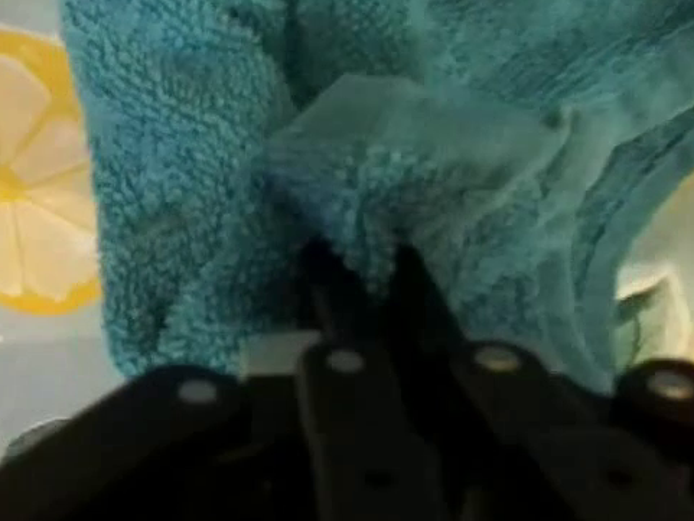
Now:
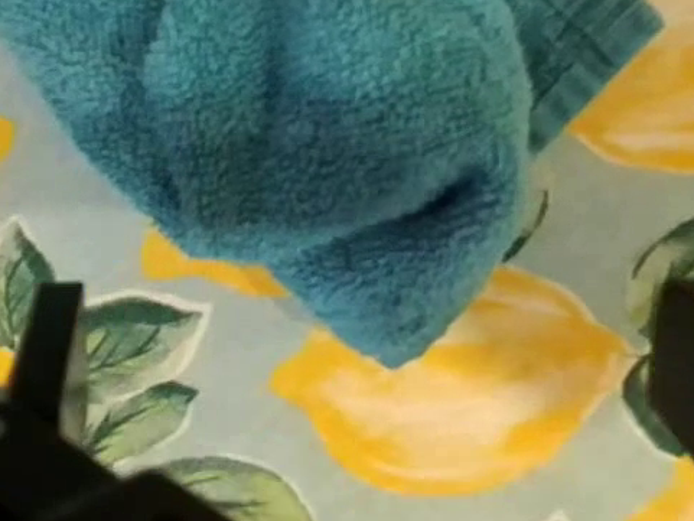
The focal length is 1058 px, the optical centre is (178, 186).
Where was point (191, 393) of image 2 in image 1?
hidden
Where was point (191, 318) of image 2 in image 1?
hidden
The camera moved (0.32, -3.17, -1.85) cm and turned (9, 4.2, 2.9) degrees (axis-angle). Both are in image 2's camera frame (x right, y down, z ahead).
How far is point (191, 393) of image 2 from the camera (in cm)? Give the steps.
Match in image 1: hidden, so can't triangulate
Estimated depth ≈ 27.9 cm
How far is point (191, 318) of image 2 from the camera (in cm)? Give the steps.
Match in image 1: hidden, so can't triangulate
Estimated depth ≈ 27.3 cm
